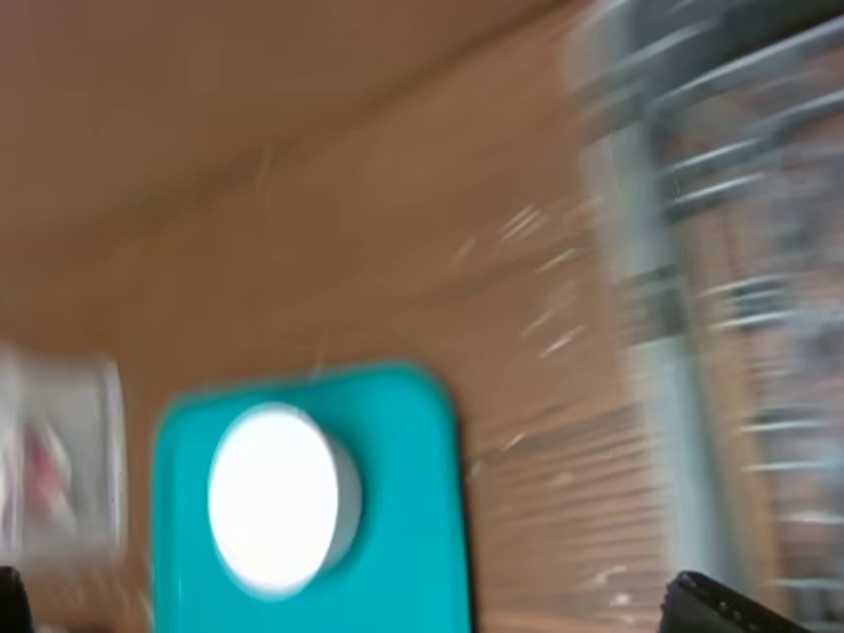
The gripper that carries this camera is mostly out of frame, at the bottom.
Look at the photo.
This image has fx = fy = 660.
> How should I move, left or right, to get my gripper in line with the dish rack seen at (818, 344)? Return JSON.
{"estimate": "right"}
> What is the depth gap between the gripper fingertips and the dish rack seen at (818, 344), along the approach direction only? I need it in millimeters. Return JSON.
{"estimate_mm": 214}
